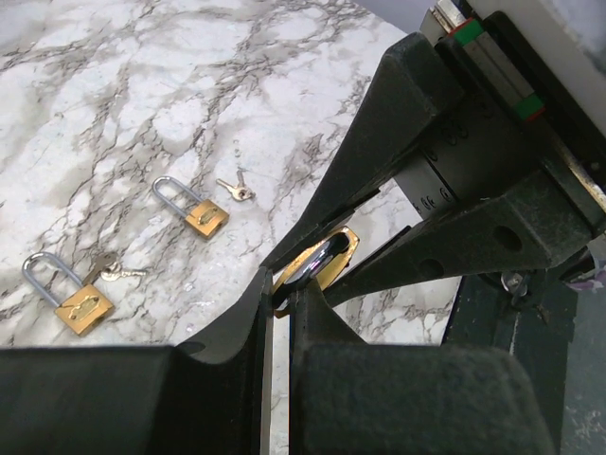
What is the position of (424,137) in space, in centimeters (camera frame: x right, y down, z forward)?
(3.5, -2.8, 11.1)

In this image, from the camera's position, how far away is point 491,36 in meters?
0.090

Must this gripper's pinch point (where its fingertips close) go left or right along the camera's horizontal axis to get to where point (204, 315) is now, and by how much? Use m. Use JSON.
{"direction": "left", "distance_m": 0.074}

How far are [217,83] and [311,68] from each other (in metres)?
0.130

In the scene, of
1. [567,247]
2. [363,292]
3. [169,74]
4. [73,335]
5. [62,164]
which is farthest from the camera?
[169,74]

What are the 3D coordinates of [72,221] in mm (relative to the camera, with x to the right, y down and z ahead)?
(-193, -9, 303)

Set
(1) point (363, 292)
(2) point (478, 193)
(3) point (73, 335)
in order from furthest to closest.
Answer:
(3) point (73, 335) → (1) point (363, 292) → (2) point (478, 193)

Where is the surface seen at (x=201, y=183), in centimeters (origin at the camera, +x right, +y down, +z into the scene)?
(-10.0, -4.7, 35.2)

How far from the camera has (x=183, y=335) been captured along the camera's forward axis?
283 millimetres

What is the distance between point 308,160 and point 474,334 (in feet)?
0.788

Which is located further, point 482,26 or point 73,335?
point 73,335

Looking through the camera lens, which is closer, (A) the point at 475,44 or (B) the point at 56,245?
(A) the point at 475,44

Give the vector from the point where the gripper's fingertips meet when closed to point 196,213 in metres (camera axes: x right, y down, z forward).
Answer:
(-0.089, -0.035, 0.174)

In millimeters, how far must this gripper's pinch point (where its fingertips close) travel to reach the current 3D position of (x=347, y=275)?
24

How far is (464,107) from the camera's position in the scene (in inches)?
3.73

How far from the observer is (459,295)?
14.51 inches

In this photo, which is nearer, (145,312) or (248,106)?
(145,312)

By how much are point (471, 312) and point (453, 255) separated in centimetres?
28.5

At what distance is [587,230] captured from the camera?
0.281 ft

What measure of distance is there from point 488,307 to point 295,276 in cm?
30.8

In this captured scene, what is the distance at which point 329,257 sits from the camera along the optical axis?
0.138 m

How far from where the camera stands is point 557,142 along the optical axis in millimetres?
88

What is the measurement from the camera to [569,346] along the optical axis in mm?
371

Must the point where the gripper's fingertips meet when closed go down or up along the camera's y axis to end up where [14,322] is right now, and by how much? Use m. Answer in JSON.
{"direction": "down", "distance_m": 0.045}

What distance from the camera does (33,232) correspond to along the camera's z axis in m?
0.290

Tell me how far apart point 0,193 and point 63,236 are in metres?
0.064
